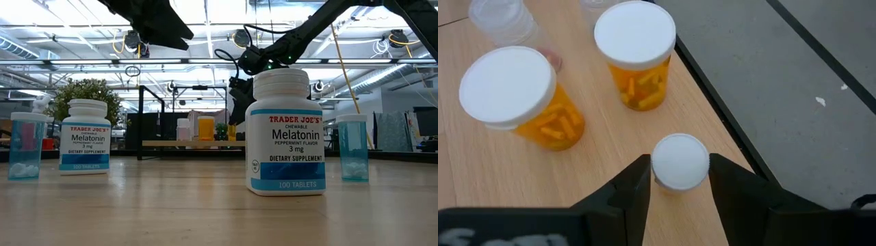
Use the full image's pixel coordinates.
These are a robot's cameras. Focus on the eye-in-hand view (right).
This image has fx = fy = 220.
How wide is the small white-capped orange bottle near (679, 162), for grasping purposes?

2.5 centimetres

